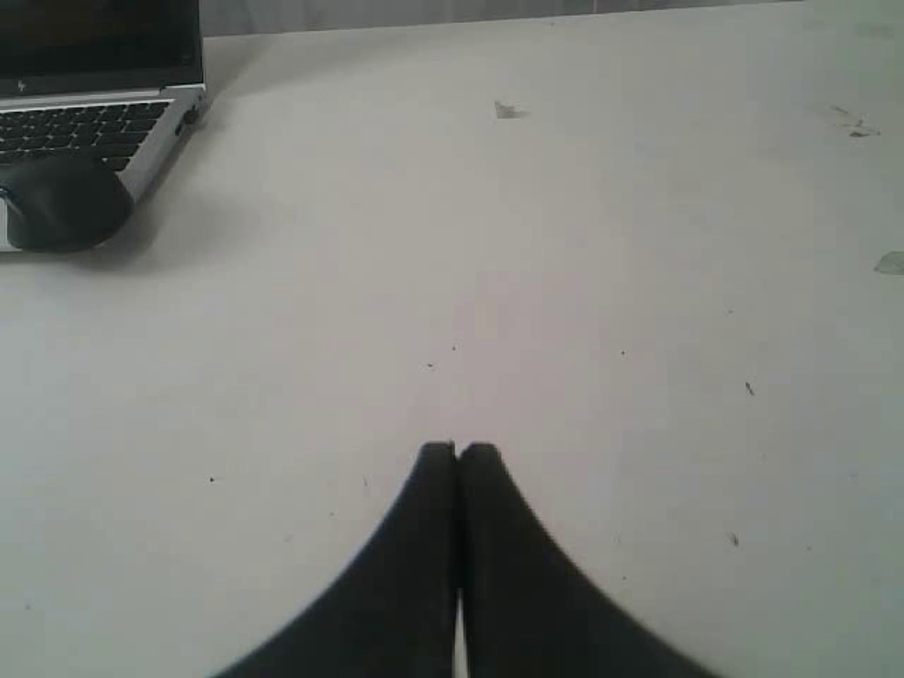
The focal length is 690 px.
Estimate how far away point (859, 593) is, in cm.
22.8
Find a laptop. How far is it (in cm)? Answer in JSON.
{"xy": [102, 76], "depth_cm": 53.4}
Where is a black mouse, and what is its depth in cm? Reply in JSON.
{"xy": [71, 204], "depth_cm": 36.3}
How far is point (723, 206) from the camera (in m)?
0.412
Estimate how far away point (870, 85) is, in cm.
53.0
